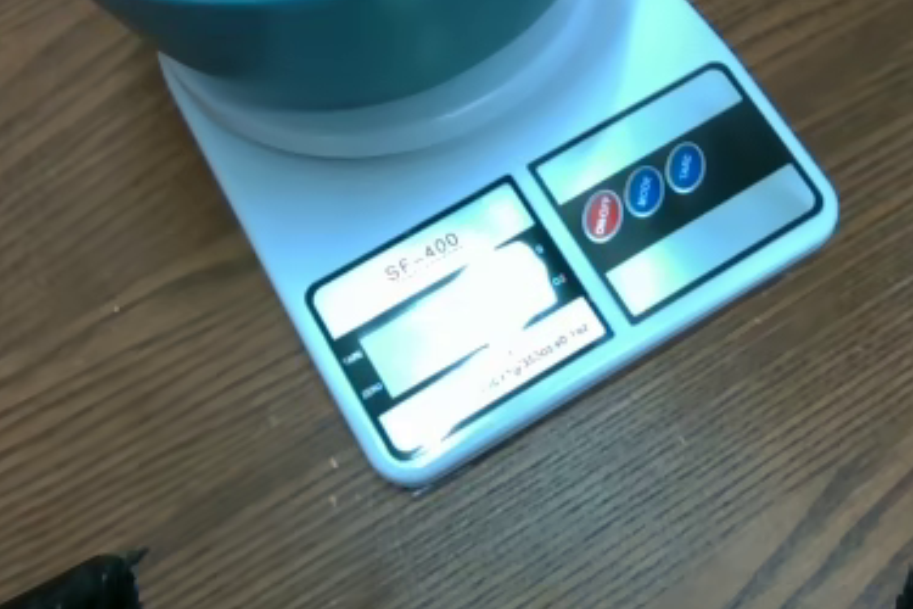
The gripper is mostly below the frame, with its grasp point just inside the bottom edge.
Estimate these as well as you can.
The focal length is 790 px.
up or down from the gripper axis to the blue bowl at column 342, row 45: up
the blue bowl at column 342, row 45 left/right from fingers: left: 4 centimetres
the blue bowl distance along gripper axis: 11 centimetres
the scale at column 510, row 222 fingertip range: 15 centimetres
